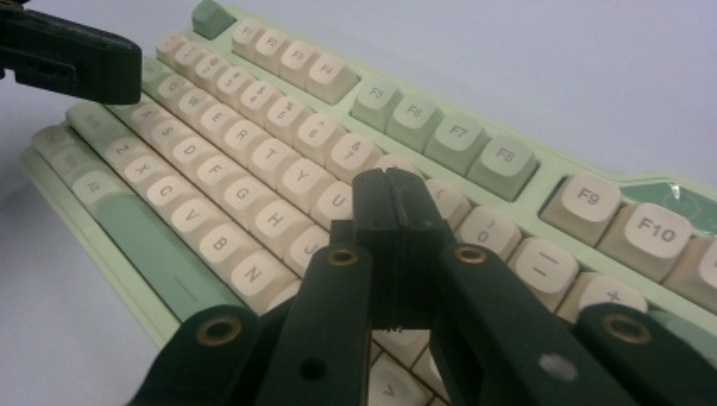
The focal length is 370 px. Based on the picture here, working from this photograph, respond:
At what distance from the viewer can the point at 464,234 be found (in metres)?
0.116

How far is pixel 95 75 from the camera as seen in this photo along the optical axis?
0.141 metres

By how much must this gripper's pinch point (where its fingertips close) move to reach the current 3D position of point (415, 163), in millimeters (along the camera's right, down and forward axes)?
(13, -21, 27)

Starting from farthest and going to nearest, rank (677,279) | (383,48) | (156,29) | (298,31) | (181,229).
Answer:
1. (156,29)
2. (298,31)
3. (383,48)
4. (181,229)
5. (677,279)

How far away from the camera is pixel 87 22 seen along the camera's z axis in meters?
0.287

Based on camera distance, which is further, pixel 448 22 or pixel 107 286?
pixel 448 22

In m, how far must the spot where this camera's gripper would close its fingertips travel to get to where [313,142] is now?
0.052

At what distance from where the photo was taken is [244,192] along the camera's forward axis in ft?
0.463

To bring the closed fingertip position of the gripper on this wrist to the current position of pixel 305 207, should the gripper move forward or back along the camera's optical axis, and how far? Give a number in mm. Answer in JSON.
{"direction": "forward", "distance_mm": 24}

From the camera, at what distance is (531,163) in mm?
125

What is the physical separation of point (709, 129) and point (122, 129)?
0.886ft

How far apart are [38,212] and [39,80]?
85mm

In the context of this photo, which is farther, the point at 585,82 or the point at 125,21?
the point at 125,21

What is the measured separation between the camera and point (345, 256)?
0.242 feet

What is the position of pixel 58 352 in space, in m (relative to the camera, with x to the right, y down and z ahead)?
(-0.122, 0.061, 0.148)

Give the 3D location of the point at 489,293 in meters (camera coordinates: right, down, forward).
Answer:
(0.022, 0.015, 0.062)

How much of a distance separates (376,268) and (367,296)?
0.018 metres

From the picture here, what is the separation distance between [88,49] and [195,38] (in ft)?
0.264

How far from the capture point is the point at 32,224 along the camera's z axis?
0.185m

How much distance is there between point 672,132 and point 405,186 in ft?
0.502

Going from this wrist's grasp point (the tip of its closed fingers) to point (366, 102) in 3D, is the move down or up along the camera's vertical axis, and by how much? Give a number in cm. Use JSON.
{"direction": "up", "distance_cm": 4.7}

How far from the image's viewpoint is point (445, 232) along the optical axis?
8.2 cm

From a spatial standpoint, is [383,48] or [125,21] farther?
[125,21]

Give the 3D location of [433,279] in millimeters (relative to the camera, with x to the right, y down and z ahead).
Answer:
(16, 16, 78)

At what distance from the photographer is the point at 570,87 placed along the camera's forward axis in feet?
0.622

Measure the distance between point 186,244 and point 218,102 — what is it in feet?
0.230

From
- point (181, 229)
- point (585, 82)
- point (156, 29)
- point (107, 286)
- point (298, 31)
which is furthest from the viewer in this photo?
point (156, 29)
